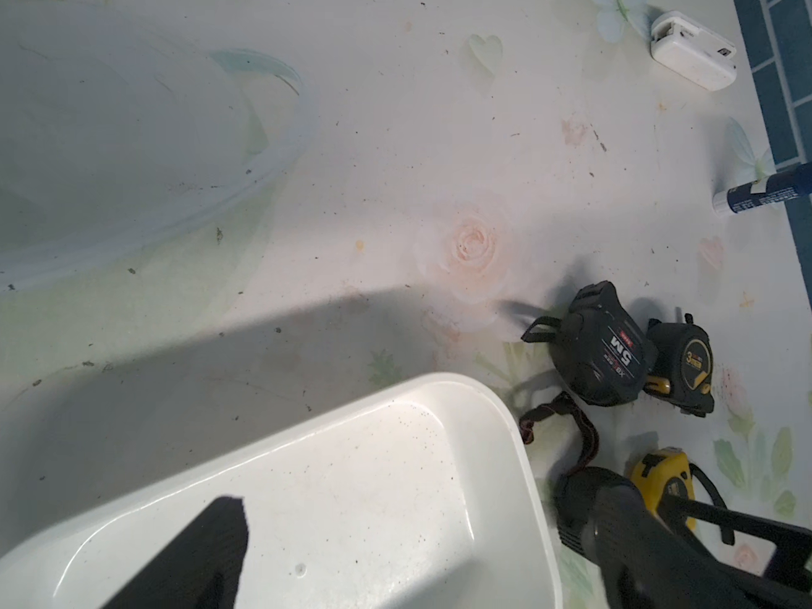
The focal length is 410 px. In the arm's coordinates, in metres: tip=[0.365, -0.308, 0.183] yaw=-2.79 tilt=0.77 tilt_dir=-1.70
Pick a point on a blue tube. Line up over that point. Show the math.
Blue tube: at (801, 180)
Spot straight below the gripper: (301, 412)
Error right in the picture: about 0.407 m
Error up in the picture: about 0.170 m
Picture right, in the arm's axes = (cos(yaw), sin(yaw)) = (cos(-2.79), sin(-2.79)) = (-0.939, -0.344)
Picture up, in the arm's axes = (-sin(yaw), cos(yaw)) = (0.344, -0.939)
Move = error right * picture right + error up * picture up = 0.407 * (-0.939, -0.344) + 0.170 * (0.344, -0.939) = (-0.324, -0.300) m
Goal = tip + move = (0.365, -0.308) + (-0.324, -0.300) = (0.041, -0.608) m
Length of the move = sqrt((-0.324)^2 + (-0.300)^2) = 0.442 m
Lined up to begin with (within 0.02 m)? 0.442 >= 0.02, so no
